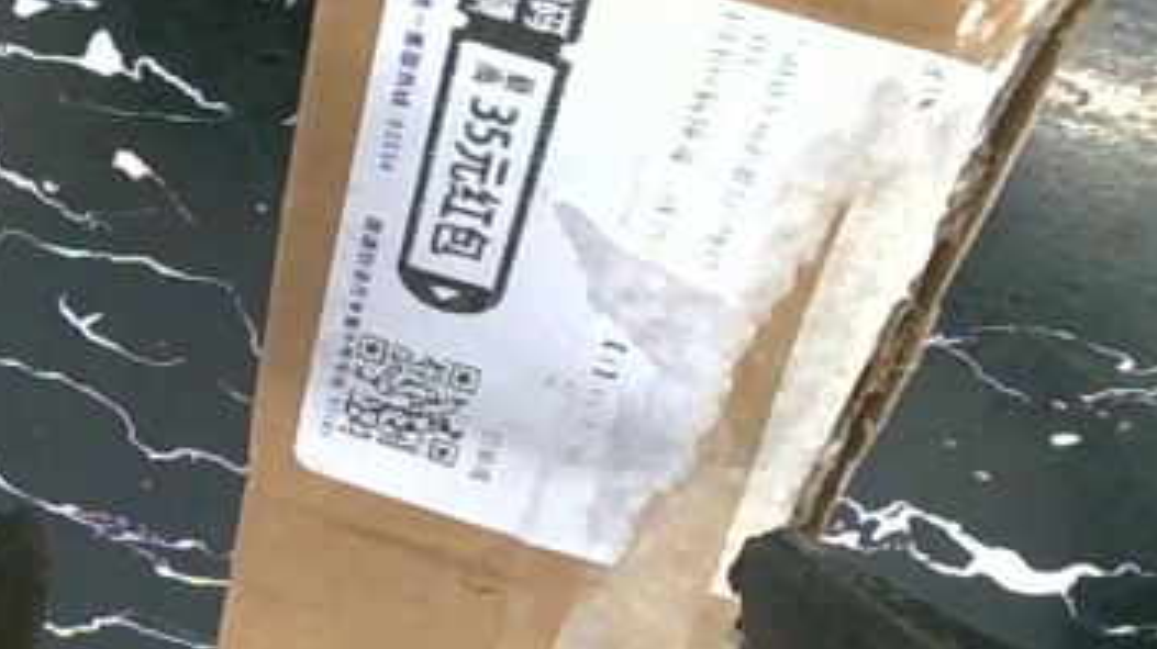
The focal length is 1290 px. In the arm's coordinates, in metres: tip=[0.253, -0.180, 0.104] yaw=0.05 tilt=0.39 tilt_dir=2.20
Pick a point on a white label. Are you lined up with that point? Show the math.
White label: pixel (604, 166)
Where the gripper would land: (429, 443)
Error right in the picture ≈ 0.019 m
Error up in the picture ≈ 0.041 m
Picture right, in the arm's axes = (cos(yaw), sin(yaw)) = (cos(0.05), sin(0.05)) = (0.999, 0.050)
Picture up, in the arm's axes = (-sin(yaw), cos(yaw)) = (-0.050, 0.999)
Move = error right · picture right + error up · picture up = 0.019 · (0.999, 0.050) + 0.041 · (-0.050, 0.999) = (0.017, 0.042) m
Target = tip + move = (0.253, -0.180) + (0.017, 0.042) = (0.270, -0.138) m
Length of the move = √(0.017² + 0.042²) = 0.045 m
Lined up (within 0.02 m)? 0.045 ≥ 0.02, so no
